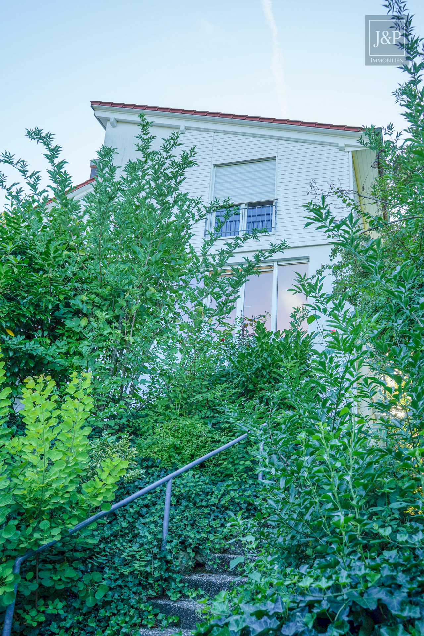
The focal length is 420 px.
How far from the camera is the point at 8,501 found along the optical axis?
7.70 feet

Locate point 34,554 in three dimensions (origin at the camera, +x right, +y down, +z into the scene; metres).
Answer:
(-1.19, 1.59, 2.82)

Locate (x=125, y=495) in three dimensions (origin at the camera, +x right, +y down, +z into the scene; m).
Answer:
(-0.86, 1.77, 4.18)

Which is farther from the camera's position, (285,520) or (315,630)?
(285,520)

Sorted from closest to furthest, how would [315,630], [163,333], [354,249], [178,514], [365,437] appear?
[315,630]
[365,437]
[354,249]
[178,514]
[163,333]

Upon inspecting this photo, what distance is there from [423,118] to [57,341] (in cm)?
393

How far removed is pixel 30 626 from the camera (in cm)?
274

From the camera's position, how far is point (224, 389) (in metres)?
5.74

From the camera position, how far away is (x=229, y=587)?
3.33 m

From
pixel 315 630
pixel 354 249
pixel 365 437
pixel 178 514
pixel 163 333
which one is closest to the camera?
pixel 315 630

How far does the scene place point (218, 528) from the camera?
4.04 m

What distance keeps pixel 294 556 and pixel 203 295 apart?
343cm

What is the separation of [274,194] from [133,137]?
189 inches

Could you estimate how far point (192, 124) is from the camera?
12.0 metres

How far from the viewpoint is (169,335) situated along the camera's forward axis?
4.71m

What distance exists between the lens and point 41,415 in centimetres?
265

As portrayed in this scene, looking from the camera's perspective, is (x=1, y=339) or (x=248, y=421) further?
(x=1, y=339)

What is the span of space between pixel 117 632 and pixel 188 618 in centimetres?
52

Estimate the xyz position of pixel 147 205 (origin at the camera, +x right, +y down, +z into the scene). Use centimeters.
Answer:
(-76, -133, 496)

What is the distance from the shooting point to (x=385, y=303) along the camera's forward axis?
2.37 metres

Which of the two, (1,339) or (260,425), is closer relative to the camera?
(260,425)

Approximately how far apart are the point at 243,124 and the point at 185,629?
11.4 metres

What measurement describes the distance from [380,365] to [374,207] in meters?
11.7
